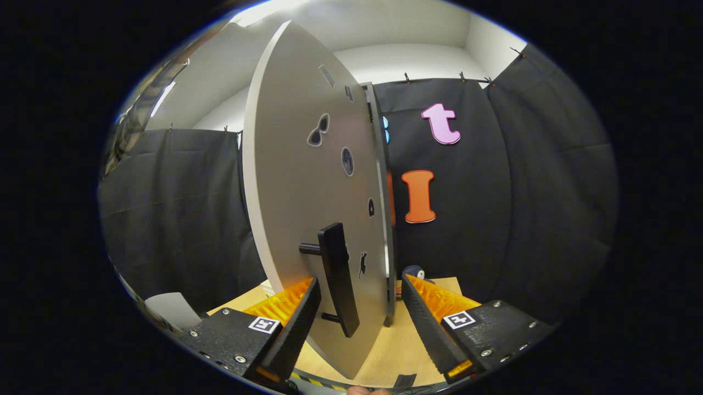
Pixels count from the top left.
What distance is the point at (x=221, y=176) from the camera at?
105.1 cm
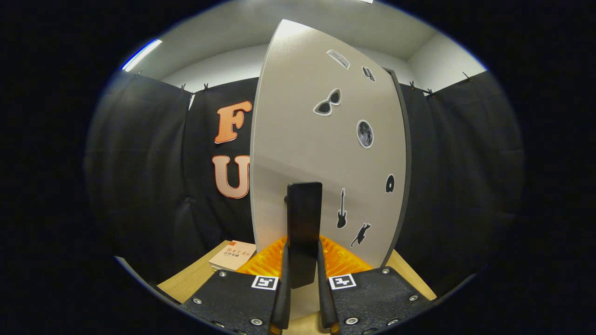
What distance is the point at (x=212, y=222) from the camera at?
86.2 cm
